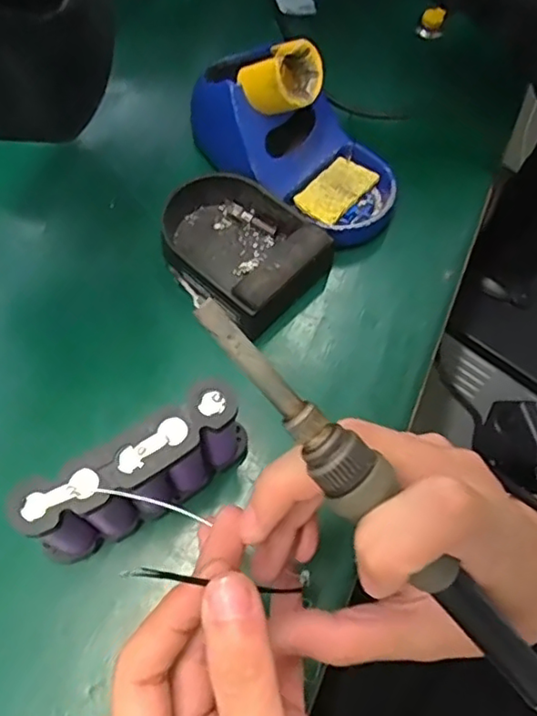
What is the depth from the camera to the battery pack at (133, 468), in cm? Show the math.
Edges: (16, 529), (237, 405)
Real span parallel to the image plane ≈ 12.4 cm
Apparent span = √((237 − 16)² + (529 − 405)²) = 253 px
Focal length ≈ 610 px
Distance from the camera = focal length × real span ÷ apparent span = 610 × 12.4 ÷ 253 = 29.9 cm
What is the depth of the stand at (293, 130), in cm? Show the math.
Edges: (233, 54), (349, 248)
Real span parallel to the image plane ≈ 14.3 cm
Apparent span = √((349 − 233)² + (248 − 54)²) = 226 px
Distance from the camera = focal length × real span ÷ apparent span = 610 × 14.3 ÷ 226 = 38.6 cm
